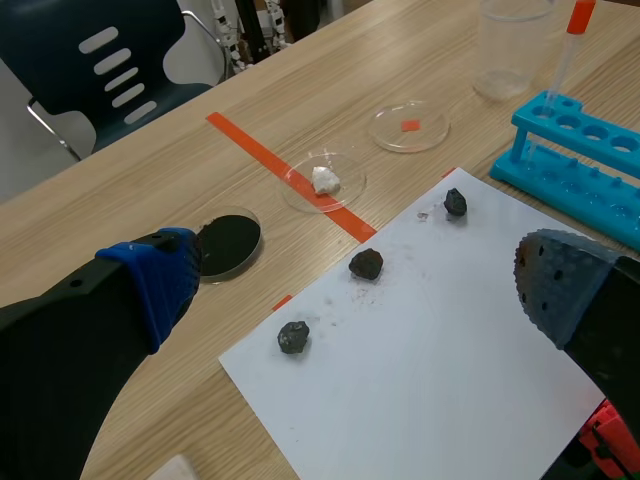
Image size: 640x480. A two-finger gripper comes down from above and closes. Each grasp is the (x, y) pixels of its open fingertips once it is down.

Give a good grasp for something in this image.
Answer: [[269, 356], [322, 326]]

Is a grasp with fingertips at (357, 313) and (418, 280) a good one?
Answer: No

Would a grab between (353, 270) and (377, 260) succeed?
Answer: No

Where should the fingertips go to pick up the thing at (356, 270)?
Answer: [[336, 281], [394, 250]]

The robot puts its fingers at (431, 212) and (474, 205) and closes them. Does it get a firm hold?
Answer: Yes

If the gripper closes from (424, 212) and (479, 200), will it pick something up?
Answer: Yes

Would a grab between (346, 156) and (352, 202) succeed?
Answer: No

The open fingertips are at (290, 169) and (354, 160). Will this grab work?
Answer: No

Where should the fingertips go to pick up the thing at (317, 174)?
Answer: [[304, 187], [347, 177]]

